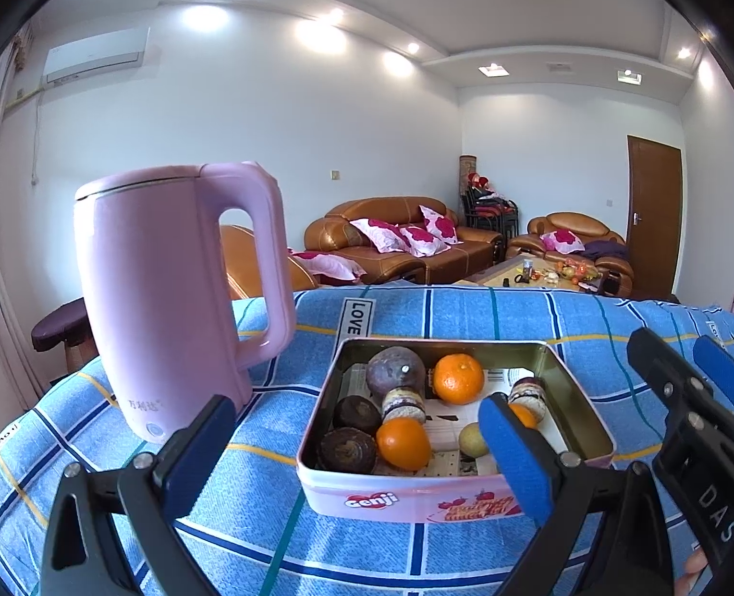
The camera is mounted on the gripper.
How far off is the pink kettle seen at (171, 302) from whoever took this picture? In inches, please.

Approximately 6.7 in

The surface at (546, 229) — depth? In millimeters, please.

Approximately 3112 mm

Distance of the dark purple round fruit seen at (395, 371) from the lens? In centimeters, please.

Approximately 22.4 cm

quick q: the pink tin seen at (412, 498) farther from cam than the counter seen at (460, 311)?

Nope

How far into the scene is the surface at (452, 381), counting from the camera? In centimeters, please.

Approximately 23.2 cm

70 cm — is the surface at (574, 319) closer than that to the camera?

Yep

